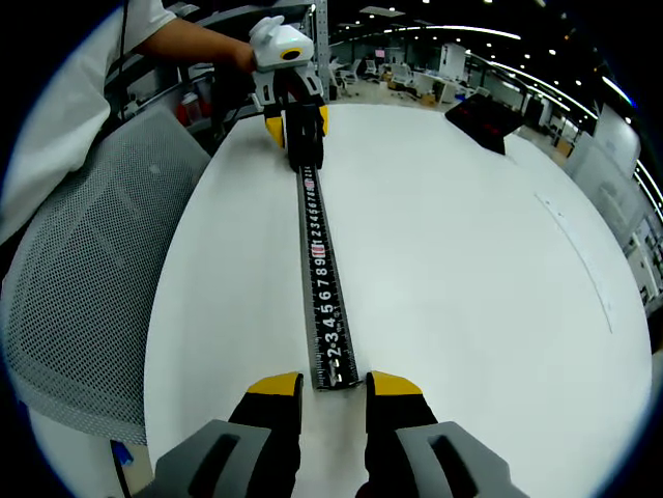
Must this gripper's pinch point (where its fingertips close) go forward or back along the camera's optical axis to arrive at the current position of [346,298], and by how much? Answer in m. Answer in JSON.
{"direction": "forward", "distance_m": 0.031}

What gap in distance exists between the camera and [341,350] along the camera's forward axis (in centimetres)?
12.6

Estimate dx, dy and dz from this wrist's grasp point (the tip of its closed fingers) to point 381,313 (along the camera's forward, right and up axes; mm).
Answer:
(24, 29, 26)

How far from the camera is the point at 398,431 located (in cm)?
5.3

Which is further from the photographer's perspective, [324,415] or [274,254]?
[274,254]

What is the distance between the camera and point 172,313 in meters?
0.15

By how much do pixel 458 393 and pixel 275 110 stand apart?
0.40 metres

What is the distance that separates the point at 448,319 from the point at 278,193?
20.5 centimetres

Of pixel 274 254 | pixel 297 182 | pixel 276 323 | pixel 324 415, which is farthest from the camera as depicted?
pixel 297 182

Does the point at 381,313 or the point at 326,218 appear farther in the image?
the point at 326,218

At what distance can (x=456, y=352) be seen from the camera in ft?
0.42

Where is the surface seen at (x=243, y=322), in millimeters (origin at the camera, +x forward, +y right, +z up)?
(146, -66, -43)

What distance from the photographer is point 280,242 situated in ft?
0.61

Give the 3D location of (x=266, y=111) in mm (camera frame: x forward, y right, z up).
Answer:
(267, -104, 233)

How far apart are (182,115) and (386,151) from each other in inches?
48.72

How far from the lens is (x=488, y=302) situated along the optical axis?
14.9 centimetres

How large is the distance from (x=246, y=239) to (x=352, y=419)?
17.0 centimetres

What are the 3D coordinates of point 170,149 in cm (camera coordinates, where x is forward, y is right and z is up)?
(24.2, -26.2, 18.1)

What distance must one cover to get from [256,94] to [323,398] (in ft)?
1.25

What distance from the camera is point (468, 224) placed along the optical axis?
0.20 m

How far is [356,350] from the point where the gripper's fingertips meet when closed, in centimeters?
1.5

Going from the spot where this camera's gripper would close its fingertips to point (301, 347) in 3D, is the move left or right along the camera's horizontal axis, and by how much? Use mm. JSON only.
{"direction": "left", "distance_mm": 26}

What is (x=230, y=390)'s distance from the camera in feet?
0.39

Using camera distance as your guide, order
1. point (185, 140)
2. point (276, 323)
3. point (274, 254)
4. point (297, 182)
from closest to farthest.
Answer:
point (276, 323)
point (274, 254)
point (297, 182)
point (185, 140)

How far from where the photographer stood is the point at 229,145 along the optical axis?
342 millimetres

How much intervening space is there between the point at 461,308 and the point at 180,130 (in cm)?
47.3

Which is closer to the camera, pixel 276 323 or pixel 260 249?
pixel 276 323
